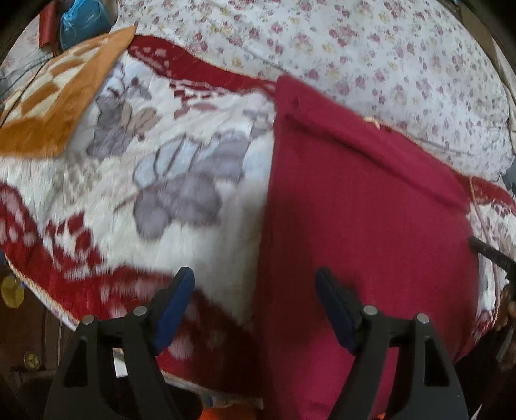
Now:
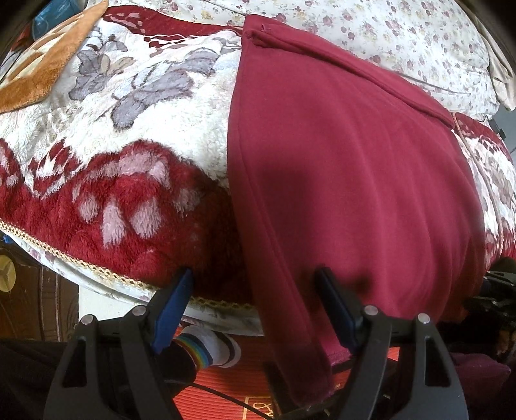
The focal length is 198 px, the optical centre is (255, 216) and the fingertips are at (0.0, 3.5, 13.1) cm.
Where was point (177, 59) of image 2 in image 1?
[204, 138]
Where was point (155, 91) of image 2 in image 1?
[181, 199]
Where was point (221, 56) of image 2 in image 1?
[251, 143]
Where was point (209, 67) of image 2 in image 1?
[238, 170]
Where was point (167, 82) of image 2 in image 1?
[193, 191]
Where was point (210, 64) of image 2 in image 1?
[239, 164]
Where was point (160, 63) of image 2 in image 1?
[185, 139]
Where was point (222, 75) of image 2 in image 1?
[252, 184]
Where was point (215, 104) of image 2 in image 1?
[244, 238]
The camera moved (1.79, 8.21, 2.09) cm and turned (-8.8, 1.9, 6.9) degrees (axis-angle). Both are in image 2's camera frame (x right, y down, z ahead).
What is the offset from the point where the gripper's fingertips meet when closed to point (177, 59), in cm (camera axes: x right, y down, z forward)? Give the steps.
Same point in image 1: (204, 138)
Lens distortion: too large to triangulate
Estimated depth ~ 17.2 cm
Right of the camera ~ -9.5 cm
Down from the camera ~ -19.1 cm
From the fingertips = (right, down, depth) - fingertips = (-9.5, -19.1, 17.2) - (0.0, 3.5, 13.1) = (-9.5, -22.6, 4.1) cm
Would closing now pinch that exact spot? no
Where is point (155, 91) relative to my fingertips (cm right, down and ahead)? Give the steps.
Same point in image 1: (181, 199)
Lens distortion: too large to triangulate
Estimated depth ~ 13.6 cm
Right of the camera ~ -9.0 cm
Down from the camera ~ -11.2 cm
From the fingertips = (right, down, depth) - fingertips = (-9.0, -11.2, 13.6) - (0.0, 3.5, 13.1) = (-9.0, -14.7, 0.5) cm
Would closing now pinch that exact spot? no
